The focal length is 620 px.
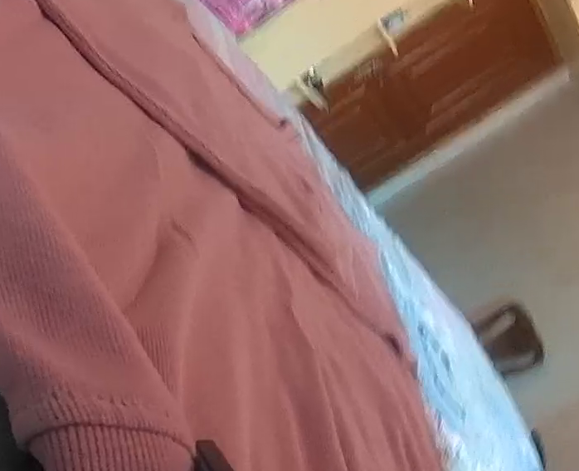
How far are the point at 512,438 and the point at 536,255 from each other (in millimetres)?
2173

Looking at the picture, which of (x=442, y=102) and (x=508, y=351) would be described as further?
(x=442, y=102)

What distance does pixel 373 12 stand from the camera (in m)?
2.71

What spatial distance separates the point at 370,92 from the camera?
344.0cm

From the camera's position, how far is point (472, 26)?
3268mm

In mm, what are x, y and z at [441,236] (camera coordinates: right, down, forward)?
(877, -10, 3456)

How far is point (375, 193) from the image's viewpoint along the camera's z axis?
3.88 meters

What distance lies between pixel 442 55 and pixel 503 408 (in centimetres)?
264.0

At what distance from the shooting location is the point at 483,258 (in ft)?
10.53

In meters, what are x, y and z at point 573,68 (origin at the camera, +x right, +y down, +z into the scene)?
(1.783, -1.029, 3.396)

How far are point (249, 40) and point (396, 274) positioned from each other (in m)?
2.09

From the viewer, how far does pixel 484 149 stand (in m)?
3.64

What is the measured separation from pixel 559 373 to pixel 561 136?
1432mm

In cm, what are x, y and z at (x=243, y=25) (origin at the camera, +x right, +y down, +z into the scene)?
(-16.9, -93.4, 263.6)

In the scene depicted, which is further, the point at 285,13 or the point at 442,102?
the point at 442,102

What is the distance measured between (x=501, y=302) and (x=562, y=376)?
1.710ft

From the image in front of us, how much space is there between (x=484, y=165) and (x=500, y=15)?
892 mm

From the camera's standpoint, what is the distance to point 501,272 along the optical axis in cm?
309.4

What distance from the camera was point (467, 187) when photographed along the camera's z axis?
11.688ft

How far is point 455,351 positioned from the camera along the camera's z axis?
97.7 cm
